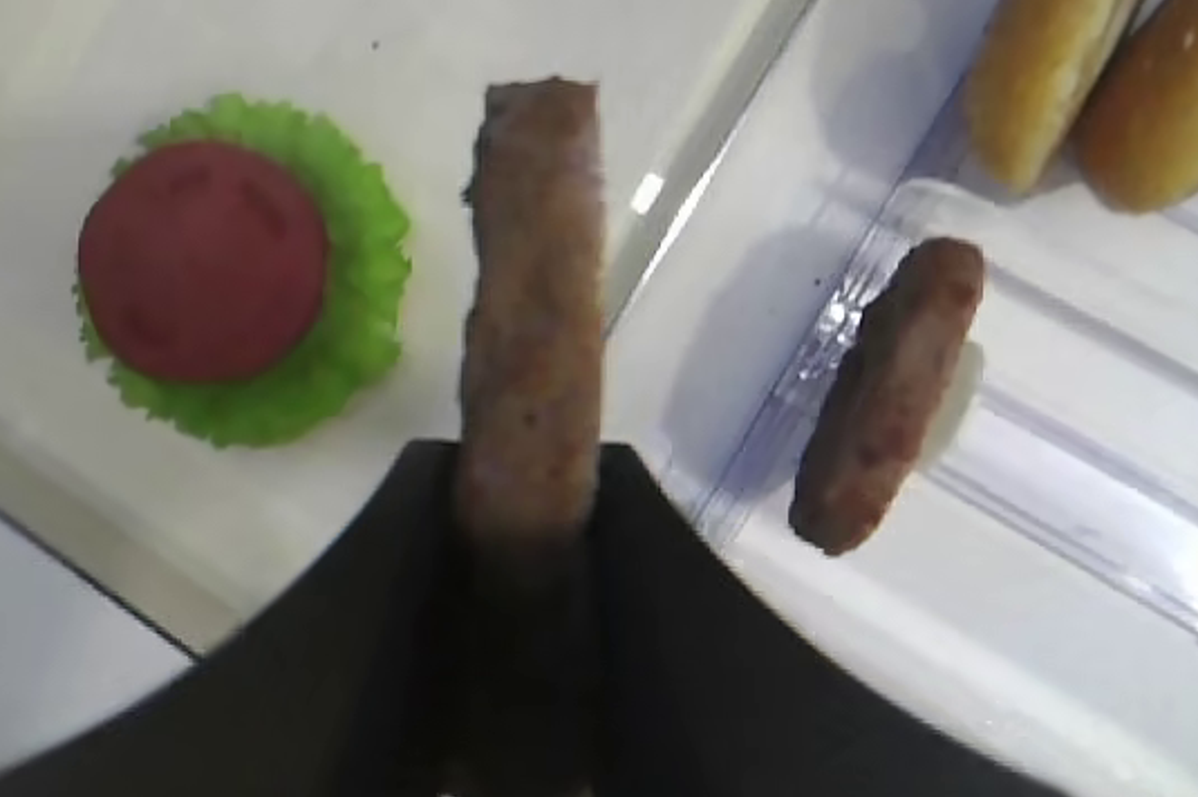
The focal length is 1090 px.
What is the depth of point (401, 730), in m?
0.063
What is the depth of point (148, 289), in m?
0.358
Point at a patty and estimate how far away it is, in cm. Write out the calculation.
Pixel: (202, 258)
Edges: (79, 261), (325, 261)
Size in pixels = 325 - 79 = 246 px
True size ≈ 8.3 cm
Depth = focal length · true size / size in pixels = 1090 · 8.3 / 246 = 36.8 cm
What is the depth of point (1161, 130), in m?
0.263
